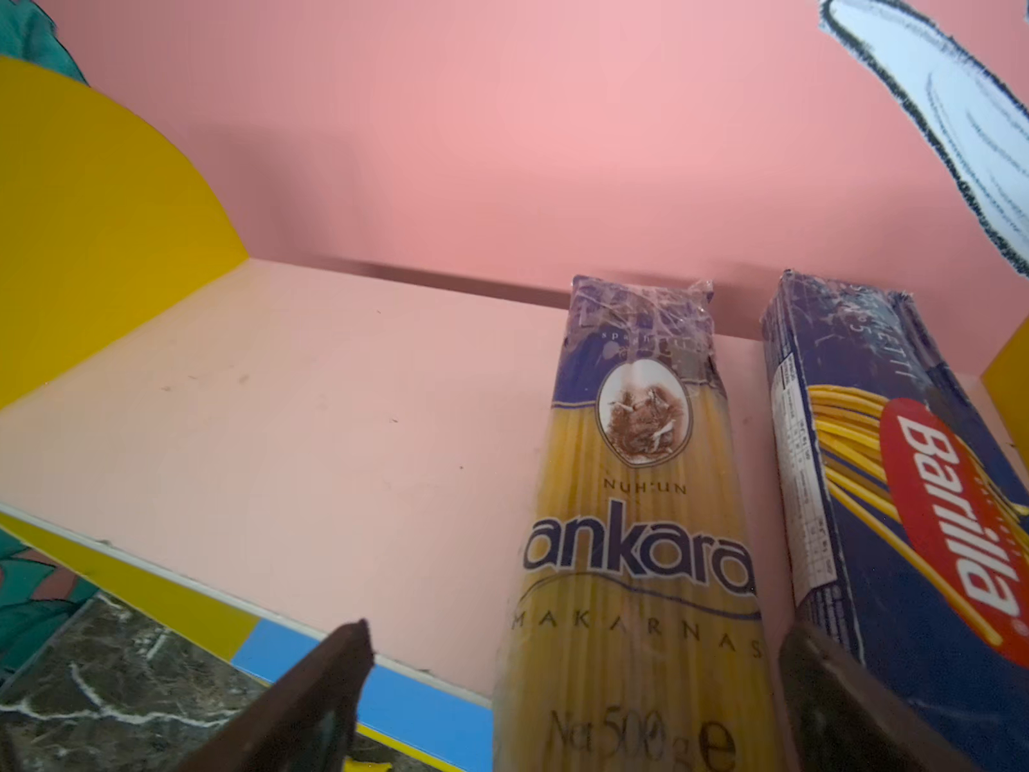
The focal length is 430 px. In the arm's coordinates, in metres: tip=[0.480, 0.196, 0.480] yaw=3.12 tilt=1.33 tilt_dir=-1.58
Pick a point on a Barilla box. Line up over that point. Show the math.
Barilla box: at (936, 577)
Spot straight below the gripper: (578, 682)
Offset right in the image: about 0.094 m
Offset up in the image: about 0.019 m
Image right, in the arm's axes = (cos(yaw), sin(yaw)) = (cos(3.12), sin(3.12)) = (-1.000, 0.022)
Image up, in the arm's axes = (-sin(yaw), cos(yaw)) = (-0.022, -1.000)
Move = offset right * image right + offset up * image up = 0.094 * (-1.000, 0.022) + 0.019 * (-0.022, -1.000) = (-0.094, -0.017) m
New position = tip + move = (0.480, 0.196) + (-0.094, -0.017) = (0.386, 0.179) m
Length of the move = sqrt((-0.094)^2 + (-0.017)^2) = 0.096 m
Lined up before moving (within 0.02 m)? 0.096 >= 0.02, so no
